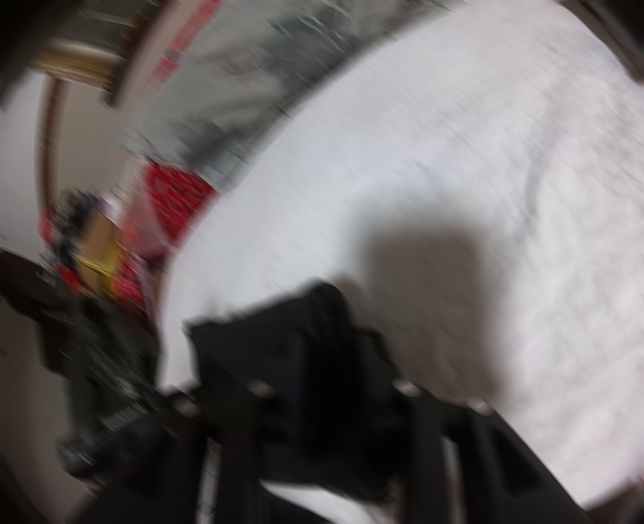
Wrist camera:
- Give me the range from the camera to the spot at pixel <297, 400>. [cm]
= 8.0
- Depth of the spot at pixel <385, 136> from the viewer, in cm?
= 19.0
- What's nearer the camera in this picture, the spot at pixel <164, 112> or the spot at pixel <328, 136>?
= spot at pixel <328, 136>
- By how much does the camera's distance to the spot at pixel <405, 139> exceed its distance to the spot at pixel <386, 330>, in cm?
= 2.3
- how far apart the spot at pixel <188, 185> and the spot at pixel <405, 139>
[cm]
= 59.1
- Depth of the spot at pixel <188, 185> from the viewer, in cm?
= 55.4
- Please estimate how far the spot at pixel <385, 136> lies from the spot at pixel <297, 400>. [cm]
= 21.0
